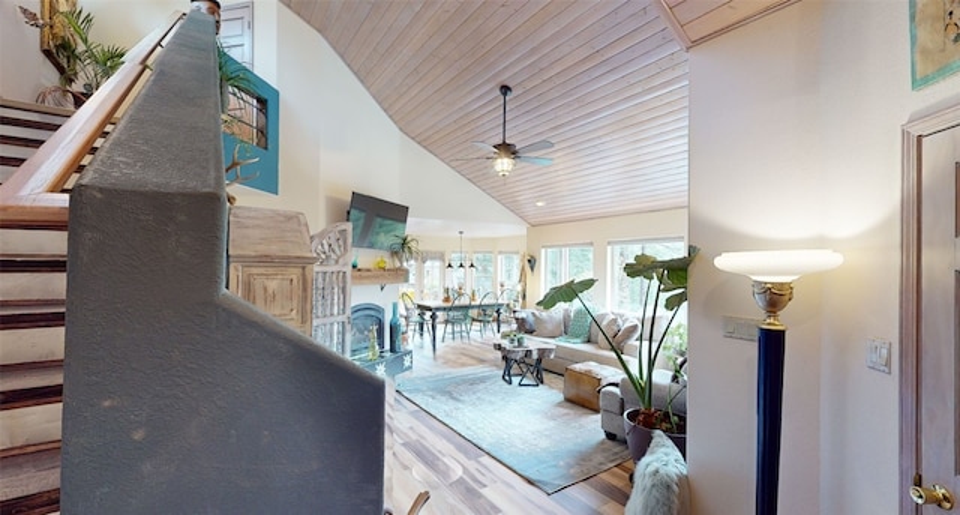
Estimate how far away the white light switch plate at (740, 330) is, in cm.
192.5
